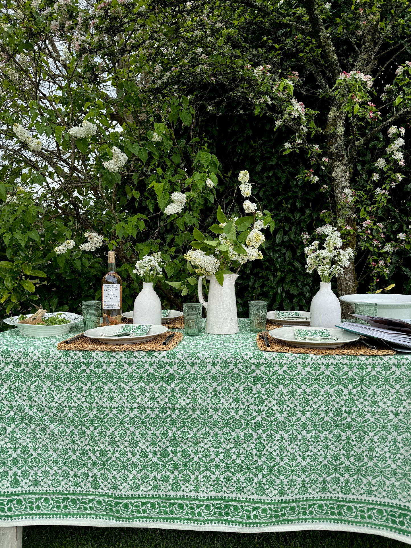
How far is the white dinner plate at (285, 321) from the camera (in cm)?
151.7
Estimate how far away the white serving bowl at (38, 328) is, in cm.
135.7
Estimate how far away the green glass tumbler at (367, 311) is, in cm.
131.5
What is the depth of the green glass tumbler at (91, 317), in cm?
134.5
